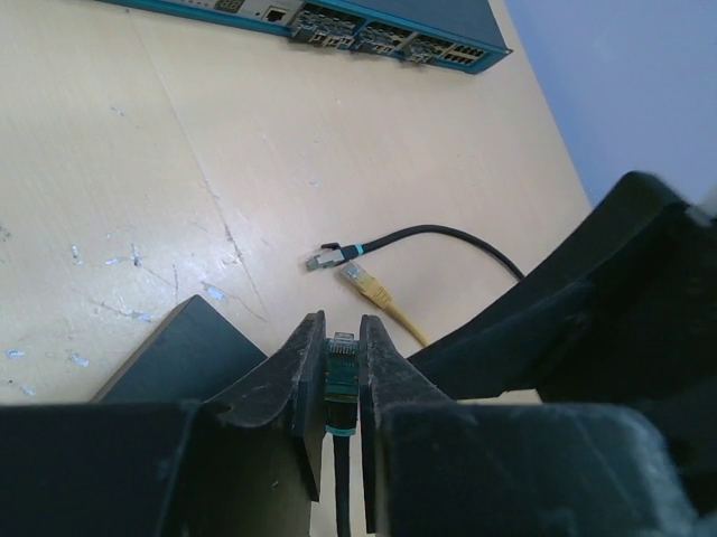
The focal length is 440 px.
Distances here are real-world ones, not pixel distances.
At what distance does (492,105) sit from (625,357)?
17.82 inches

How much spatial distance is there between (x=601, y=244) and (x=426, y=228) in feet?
0.767

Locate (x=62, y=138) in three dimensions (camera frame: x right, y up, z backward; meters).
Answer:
(-0.142, 0.065, -0.205)

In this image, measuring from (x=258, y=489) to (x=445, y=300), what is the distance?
32.0cm

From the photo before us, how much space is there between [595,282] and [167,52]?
0.258 m

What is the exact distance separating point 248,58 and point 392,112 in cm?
14.0

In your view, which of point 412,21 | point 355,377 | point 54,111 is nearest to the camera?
point 355,377

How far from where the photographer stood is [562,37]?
639mm

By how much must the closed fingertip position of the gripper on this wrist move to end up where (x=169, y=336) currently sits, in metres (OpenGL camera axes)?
(-0.079, -0.011, -0.042)

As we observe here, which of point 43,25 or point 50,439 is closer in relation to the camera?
point 50,439

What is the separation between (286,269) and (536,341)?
15.9 cm

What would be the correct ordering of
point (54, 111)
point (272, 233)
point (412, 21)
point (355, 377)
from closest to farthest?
point (355, 377) < point (54, 111) < point (272, 233) < point (412, 21)

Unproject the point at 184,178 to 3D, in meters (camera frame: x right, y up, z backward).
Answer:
(-0.098, 0.053, -0.241)

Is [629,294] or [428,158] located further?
[428,158]

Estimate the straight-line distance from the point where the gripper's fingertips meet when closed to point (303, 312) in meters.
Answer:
0.125

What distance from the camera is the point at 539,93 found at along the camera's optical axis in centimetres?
65.4

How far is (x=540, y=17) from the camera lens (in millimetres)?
649

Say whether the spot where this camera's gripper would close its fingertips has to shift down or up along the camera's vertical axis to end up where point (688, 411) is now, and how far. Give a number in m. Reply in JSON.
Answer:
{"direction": "down", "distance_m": 0.019}

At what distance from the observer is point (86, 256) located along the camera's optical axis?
0.199 meters

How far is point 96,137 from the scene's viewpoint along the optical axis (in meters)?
0.215

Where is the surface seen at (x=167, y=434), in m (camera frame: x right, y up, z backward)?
(-0.016, -0.013, -0.036)

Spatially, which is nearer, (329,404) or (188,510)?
(188,510)

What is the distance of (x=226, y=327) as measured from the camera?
0.211 metres

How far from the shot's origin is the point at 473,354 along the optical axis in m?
0.155

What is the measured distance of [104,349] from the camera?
7.65 inches

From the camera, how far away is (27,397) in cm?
17.2

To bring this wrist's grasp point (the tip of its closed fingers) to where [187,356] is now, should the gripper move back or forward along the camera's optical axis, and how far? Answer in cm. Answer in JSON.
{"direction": "forward", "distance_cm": 4.5}
